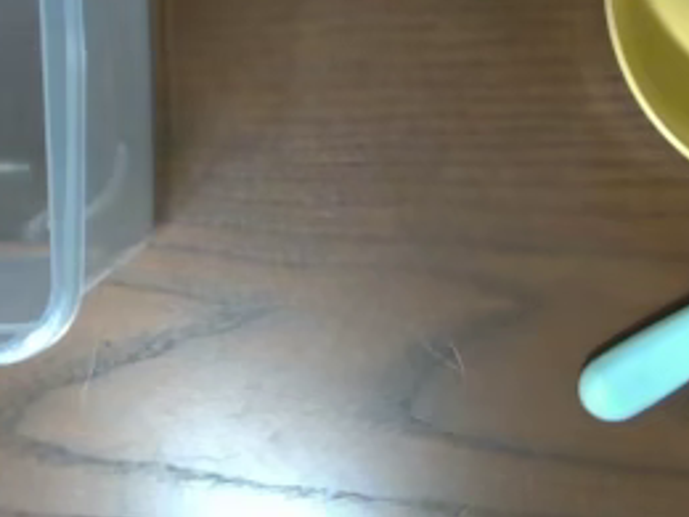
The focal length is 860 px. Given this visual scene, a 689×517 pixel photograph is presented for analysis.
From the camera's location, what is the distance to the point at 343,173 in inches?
10.80

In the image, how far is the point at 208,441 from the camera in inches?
11.54

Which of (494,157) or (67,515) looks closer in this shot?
(494,157)

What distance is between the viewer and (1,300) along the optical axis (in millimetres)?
285

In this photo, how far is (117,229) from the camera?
270 mm

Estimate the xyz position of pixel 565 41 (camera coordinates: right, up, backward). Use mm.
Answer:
(67, 65, -262)

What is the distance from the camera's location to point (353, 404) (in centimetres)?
28.7

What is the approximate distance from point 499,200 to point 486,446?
0.082 m

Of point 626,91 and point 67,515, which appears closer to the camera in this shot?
point 626,91

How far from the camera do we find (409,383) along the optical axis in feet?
0.931

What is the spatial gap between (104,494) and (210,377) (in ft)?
0.194

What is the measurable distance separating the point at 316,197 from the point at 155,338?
0.073 m

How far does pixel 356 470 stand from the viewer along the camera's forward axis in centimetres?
29.0

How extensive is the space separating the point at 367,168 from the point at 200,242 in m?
0.060

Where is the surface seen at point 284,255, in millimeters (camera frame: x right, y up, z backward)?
(-19, 1, -280)

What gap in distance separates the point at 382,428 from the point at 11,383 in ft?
0.425

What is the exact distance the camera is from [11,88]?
10.94 inches

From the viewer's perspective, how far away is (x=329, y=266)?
0.280 metres

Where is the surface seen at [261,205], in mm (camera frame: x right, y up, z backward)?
(-27, 17, -278)

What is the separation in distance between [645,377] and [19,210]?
0.210m
